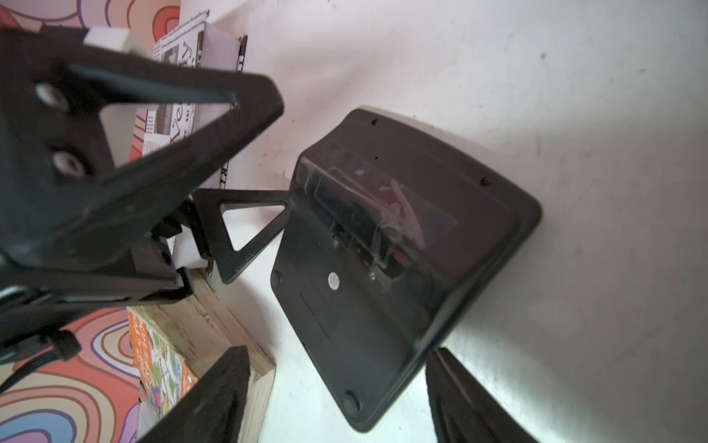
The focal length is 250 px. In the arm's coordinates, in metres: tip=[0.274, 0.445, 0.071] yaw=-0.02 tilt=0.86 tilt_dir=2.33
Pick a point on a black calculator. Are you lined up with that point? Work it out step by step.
Black calculator: at (401, 268)
Spot straight below the gripper: (380, 342)
Error right in the picture ≈ 0.013 m
Error up in the picture ≈ 0.033 m
Picture right, in the arm's axes = (cos(yaw), sin(yaw)) = (cos(-0.02), sin(-0.02)) = (1.000, -0.020)
Picture up, in the arm's axes = (-sin(yaw), cos(yaw)) = (0.020, 1.000)
Move = error right * picture right + error up * picture up = 0.013 * (1.000, -0.020) + 0.033 * (0.020, 1.000) = (0.014, 0.033) m
Target = tip + move = (0.274, 0.445) + (0.014, 0.033) = (0.288, 0.478) m
Distance to move = sqrt(0.014^2 + 0.033^2) = 0.036 m
Lined up (within 0.02 m)? 0.036 >= 0.02, so no
